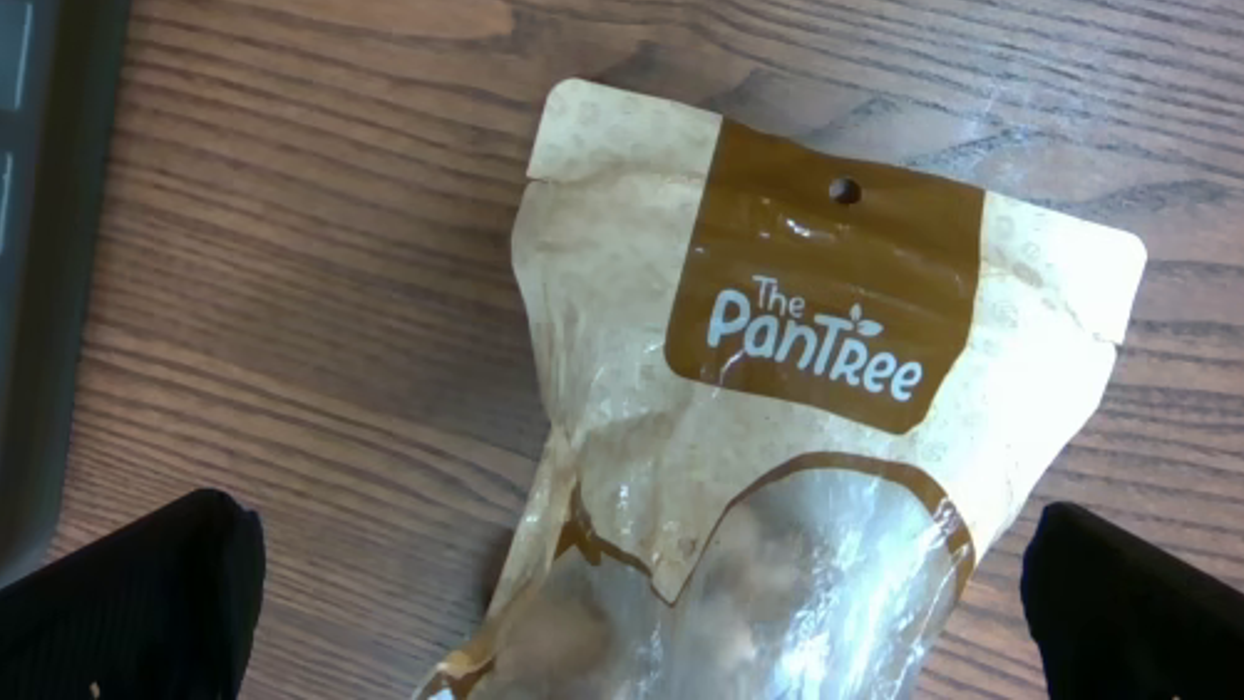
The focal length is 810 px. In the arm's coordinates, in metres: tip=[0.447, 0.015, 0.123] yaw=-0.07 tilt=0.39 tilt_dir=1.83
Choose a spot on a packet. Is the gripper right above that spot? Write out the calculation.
Packet: pixel (825, 323)
Where the gripper would land: (680, 371)
Offset right in the image: about 0.032 m
Offset up in the image: about 0.010 m
Image right, in the arm's axes = (cos(yaw), sin(yaw)) = (cos(-0.07), sin(-0.07)) = (0.998, -0.070)
Image up, in the arm's axes = (-sin(yaw), cos(yaw)) = (0.070, 0.998)
Move = offset right * image right + offset up * image up = 0.032 * (0.998, -0.070) + 0.010 * (0.070, 0.998) = (0.033, 0.008) m
Goal = tip + move = (0.447, 0.015) + (0.033, 0.008) = (0.480, 0.023) m
Distance to move = sqrt(0.033^2 + 0.008^2) = 0.034 m
Lined up (within 0.02 m)? 0.034 >= 0.02, so no
